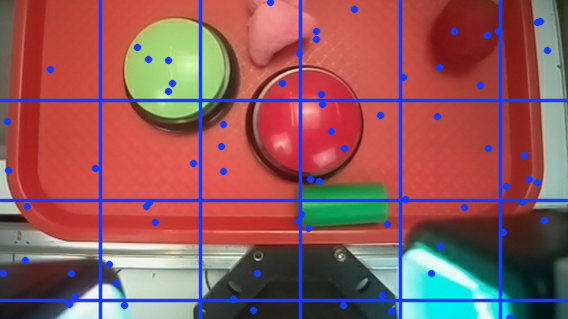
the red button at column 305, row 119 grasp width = 7.8 cm
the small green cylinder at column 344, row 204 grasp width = 2.9 cm
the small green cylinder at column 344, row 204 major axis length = 6.4 cm
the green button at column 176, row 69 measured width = 7.2 cm
